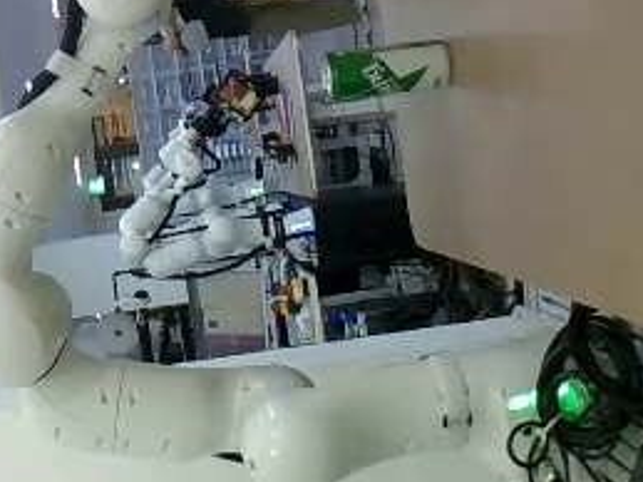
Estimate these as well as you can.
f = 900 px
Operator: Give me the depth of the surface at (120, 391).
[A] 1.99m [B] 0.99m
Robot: B
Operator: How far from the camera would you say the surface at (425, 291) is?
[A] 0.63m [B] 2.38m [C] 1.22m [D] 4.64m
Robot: D
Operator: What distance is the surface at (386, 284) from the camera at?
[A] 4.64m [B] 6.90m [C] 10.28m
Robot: A
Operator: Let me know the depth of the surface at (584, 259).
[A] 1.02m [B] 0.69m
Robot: B
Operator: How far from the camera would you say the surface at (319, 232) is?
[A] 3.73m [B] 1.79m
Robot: A
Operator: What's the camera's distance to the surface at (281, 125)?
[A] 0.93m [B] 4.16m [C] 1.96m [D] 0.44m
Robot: B
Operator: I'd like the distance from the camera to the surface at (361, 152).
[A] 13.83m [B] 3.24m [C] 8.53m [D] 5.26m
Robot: D
